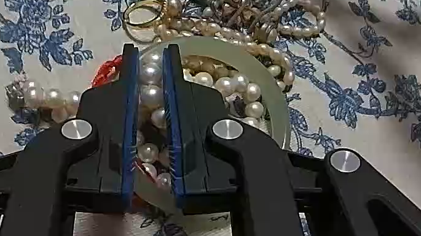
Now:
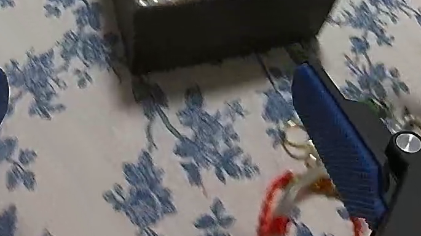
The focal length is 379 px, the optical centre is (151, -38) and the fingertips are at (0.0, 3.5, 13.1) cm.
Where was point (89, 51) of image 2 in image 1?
out of view
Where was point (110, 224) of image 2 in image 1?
out of view
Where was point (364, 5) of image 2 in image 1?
out of view
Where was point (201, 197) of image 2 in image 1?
[21, 85]
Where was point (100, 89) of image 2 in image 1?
out of view
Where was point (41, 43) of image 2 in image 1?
out of view
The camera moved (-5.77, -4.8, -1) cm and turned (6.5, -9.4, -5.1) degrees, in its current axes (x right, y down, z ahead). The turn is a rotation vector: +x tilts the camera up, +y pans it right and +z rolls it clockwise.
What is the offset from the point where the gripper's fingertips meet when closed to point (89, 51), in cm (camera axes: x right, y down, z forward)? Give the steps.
In image 1: out of view, so can't triangulate
Estimated depth ≈ 21.6 cm
Right of the camera ≈ -3.6 cm
Down from the camera ≈ 5.3 cm
From the fingertips = (right, down, depth) - fingertips = (-3.6, 5.3, 21.6) - (0.0, 3.5, 13.1) = (-3.6, 1.8, 8.5) cm
If I closed now, would that point be between the fingertips? no
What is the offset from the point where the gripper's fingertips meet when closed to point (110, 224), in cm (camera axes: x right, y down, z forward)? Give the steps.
In image 1: out of view, so can't triangulate
Estimated depth ≈ 13.9 cm
Right of the camera ≈ -1.8 cm
Down from the camera ≈ 11.7 cm
From the fingertips = (right, down, depth) - fingertips = (-1.8, 11.7, 13.9) - (0.0, 3.5, 13.1) = (-1.8, 8.2, 0.8) cm
If I closed now, would that point be between the fingertips? no
